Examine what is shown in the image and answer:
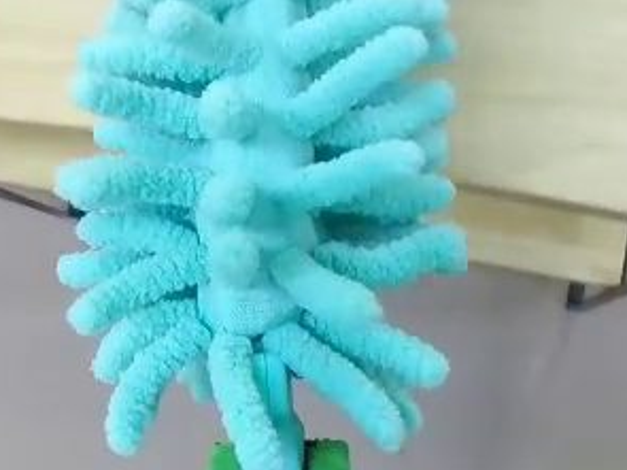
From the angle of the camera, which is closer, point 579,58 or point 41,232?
point 579,58

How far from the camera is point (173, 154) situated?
0.124 meters

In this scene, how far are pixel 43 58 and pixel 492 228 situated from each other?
241 millimetres

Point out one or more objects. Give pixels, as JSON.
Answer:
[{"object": "teal duster", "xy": [264, 120]}]

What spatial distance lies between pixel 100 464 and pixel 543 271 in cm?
39.4

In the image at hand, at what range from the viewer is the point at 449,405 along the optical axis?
1.781 ft

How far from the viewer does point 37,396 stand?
1.994ft

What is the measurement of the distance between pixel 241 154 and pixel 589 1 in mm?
157

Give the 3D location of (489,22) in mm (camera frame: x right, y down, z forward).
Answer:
(55, -66, 229)

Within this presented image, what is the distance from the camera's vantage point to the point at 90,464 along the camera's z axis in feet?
1.938

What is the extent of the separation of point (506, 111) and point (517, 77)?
1.2 cm

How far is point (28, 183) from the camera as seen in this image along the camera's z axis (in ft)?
1.490

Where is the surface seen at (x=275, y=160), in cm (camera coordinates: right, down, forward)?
(-0.6, -1.2, 12.0)

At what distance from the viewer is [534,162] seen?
220 millimetres

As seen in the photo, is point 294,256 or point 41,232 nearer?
point 294,256

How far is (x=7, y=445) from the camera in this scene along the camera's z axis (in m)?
0.608

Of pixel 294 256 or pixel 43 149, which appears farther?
pixel 43 149

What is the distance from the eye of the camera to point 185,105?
4.79 inches
